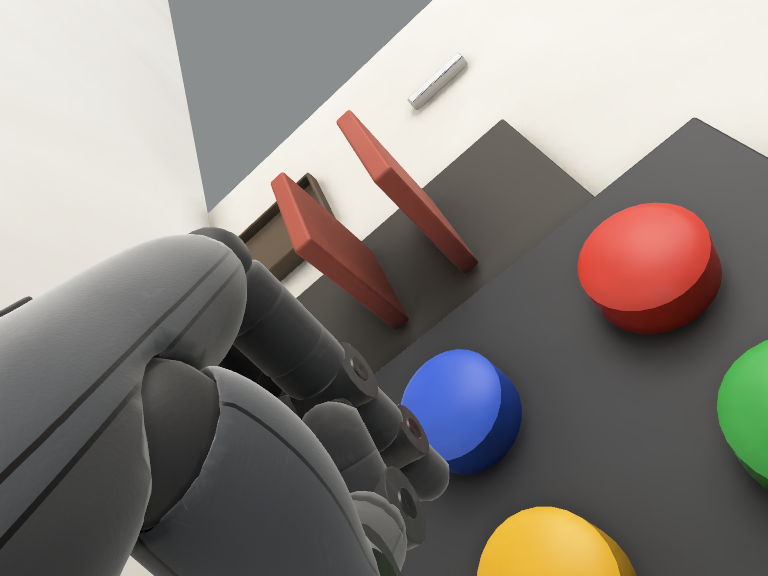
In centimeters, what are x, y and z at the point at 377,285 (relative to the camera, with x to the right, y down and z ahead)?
(-0.4, -0.2, 36.9)

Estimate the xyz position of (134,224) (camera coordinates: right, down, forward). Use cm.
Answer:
(-22.0, -5.6, 52.1)

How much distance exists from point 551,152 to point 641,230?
0.16 metres

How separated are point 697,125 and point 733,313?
0.11 metres

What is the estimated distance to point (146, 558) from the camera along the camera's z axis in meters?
0.08

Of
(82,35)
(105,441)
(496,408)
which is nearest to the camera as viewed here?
(105,441)

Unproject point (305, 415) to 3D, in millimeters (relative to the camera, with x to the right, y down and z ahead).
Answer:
(-19, 30, 141)

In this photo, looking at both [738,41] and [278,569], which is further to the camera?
[738,41]

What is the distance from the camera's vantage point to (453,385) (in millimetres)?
279

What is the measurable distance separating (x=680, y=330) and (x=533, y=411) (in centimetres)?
7.4

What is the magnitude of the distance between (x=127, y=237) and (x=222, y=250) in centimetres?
41.5

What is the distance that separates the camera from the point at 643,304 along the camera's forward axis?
0.25m

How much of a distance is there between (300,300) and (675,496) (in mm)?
302

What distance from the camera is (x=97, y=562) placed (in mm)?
64

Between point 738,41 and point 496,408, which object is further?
point 738,41

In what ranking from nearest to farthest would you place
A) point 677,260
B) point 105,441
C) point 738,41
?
point 105,441, point 677,260, point 738,41

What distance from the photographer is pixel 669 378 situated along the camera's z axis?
248 millimetres

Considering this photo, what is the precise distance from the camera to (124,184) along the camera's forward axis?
0.56 meters

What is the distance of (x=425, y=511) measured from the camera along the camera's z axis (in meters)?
0.28

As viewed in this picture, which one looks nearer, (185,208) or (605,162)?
(605,162)

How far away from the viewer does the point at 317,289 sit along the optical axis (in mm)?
454

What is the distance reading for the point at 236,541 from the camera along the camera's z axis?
0.08m

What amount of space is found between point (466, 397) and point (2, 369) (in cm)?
22.4
